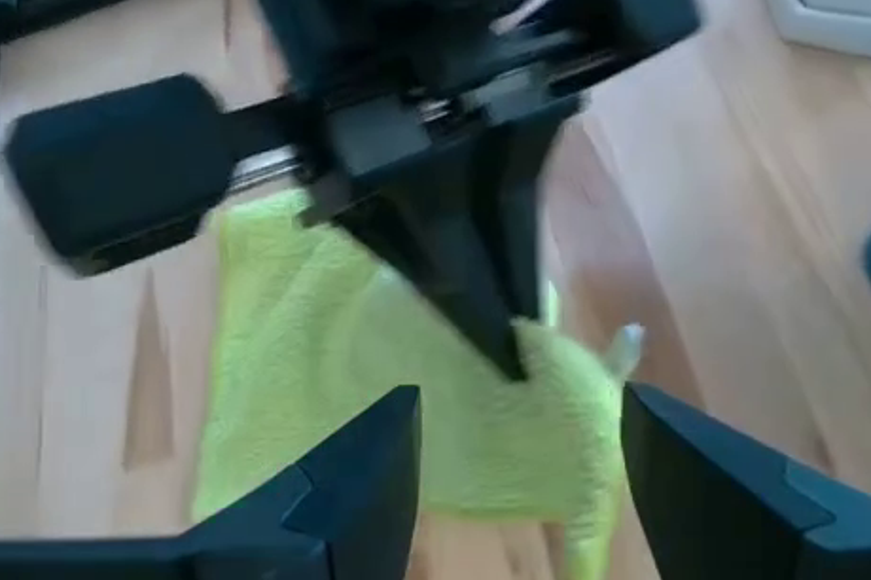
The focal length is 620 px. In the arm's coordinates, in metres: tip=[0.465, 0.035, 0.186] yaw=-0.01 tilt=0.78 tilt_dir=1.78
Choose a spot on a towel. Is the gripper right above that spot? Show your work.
Towel: at (330, 334)
Where the gripper would land: (576, 503)
Offset right in the picture: about -0.128 m
Offset up in the picture: about 0.092 m
Picture right, in the arm's axes = (cos(yaw), sin(yaw)) = (cos(-0.01), sin(-0.01)) = (1.000, -0.010)
Picture up, in the arm's axes = (-sin(yaw), cos(yaw)) = (0.010, 1.000)
Move = offset right * picture right + offset up * picture up = -0.128 * (1.000, -0.010) + 0.092 * (0.010, 1.000) = (-0.127, 0.093) m
New position = tip + move = (0.465, 0.035) + (-0.127, 0.093) = (0.338, 0.128) m
Distance to move = sqrt((-0.127)^2 + 0.093^2) = 0.157 m
Lined up (within 0.02 m)? 0.157 >= 0.02, so no
